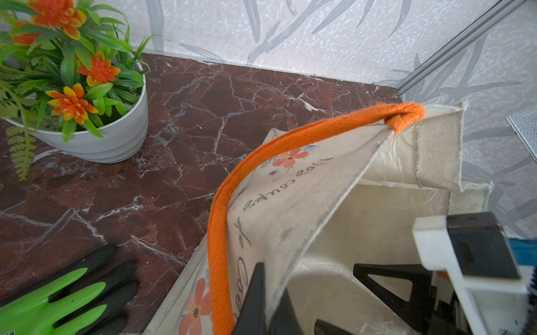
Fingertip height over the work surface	225 millimetres
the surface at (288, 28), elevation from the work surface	84 millimetres
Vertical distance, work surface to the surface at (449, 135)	259 millimetres
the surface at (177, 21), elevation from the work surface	47 millimetres
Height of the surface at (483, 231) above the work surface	262 millimetres
